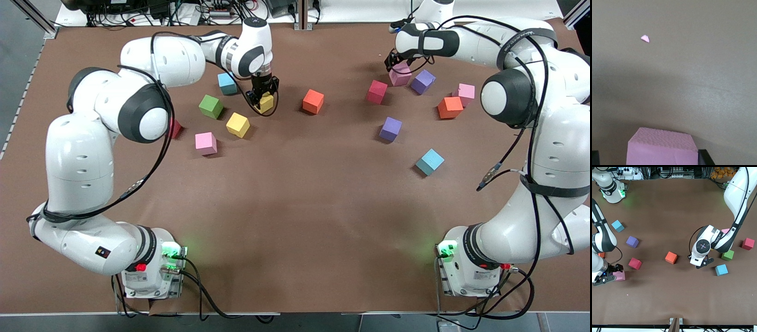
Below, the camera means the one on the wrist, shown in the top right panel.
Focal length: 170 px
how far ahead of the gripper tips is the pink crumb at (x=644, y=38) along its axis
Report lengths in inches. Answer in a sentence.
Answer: The forward offset of the pink crumb at (x=644, y=38) from the gripper's fingertips along the tool axis is 1.9 in.
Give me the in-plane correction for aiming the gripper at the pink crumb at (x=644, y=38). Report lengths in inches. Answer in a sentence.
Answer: To point right at the pink crumb at (x=644, y=38), I need to shift 0.3 in left and 4.6 in up.
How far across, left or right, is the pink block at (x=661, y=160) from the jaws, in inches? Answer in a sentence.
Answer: Laterally, the pink block at (x=661, y=160) lies away from the gripper tips by 0.5 in right.
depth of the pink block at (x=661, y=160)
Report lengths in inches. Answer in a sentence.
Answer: Relative to the camera, the pink block at (x=661, y=160) sits at a depth of 5.3 in.
